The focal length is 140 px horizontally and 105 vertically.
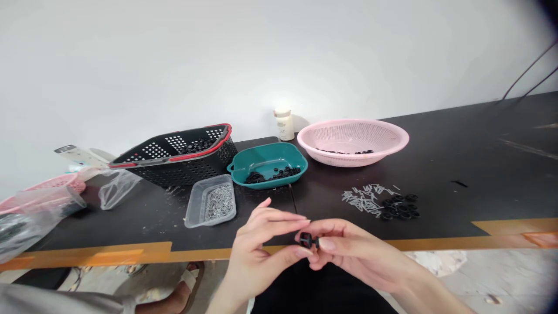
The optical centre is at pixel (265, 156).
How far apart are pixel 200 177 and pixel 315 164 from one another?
39.3 centimetres

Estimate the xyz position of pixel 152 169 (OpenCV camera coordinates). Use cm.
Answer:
(-34.5, 5.2, 42.4)

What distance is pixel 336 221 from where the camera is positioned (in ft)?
0.594

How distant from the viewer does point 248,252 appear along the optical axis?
0.486ft

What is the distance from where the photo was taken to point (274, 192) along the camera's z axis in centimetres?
40.9

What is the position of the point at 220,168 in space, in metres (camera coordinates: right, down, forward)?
(-0.142, 0.046, 0.435)

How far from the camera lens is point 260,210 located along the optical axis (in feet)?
0.593

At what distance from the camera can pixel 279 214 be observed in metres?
0.169

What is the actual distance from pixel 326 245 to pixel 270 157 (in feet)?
1.236

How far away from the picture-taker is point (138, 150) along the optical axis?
0.505 meters

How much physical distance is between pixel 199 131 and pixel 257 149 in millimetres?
262

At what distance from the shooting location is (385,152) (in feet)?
1.055

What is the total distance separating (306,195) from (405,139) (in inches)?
13.45

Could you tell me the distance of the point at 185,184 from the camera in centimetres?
50.2

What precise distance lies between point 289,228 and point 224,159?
347mm

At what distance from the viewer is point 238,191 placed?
0.428 m

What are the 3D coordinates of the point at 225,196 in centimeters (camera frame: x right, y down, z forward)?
(-11.5, 15.5, 40.7)
